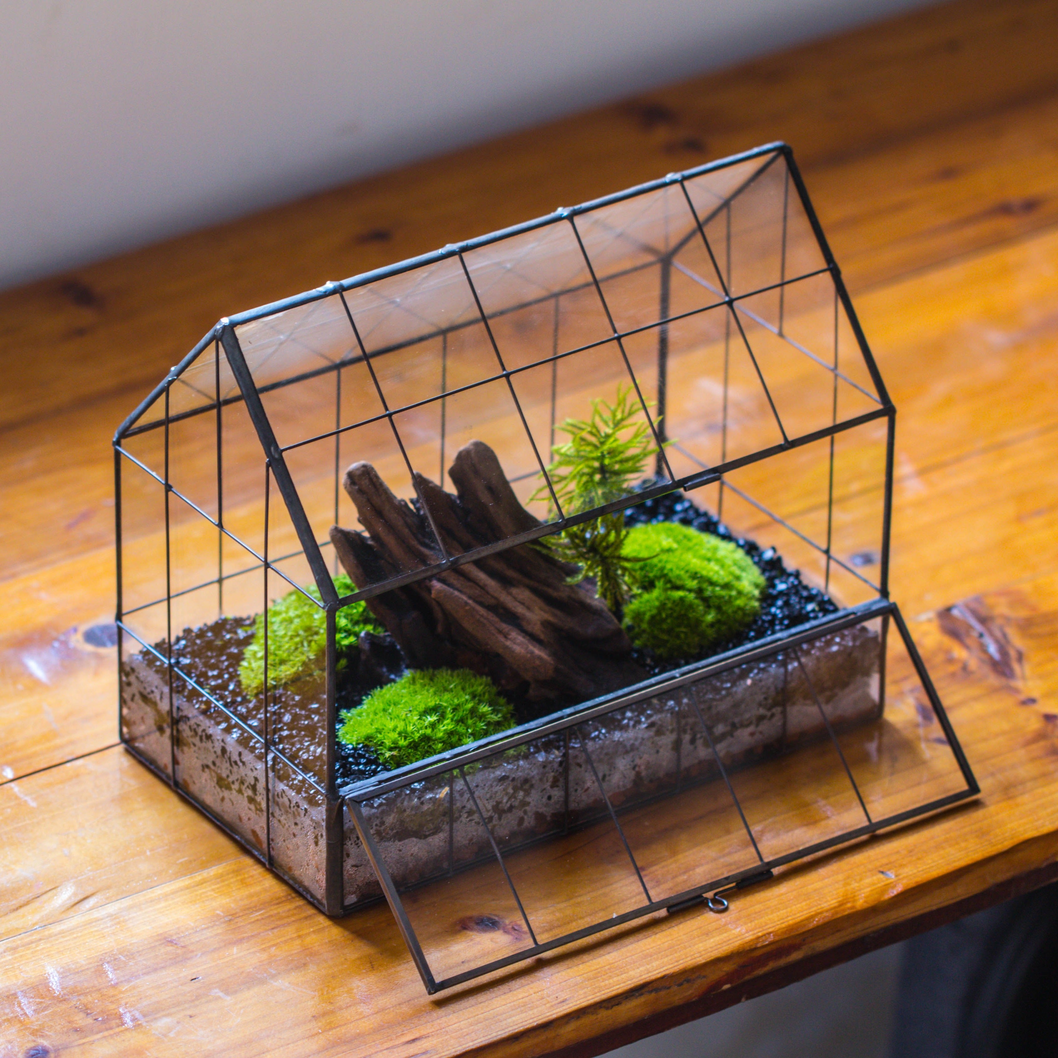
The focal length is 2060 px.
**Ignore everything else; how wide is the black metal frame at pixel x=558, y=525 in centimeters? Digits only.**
27.3

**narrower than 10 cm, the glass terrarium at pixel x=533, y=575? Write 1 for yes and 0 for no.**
0

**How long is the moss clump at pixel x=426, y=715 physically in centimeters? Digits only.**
5.7

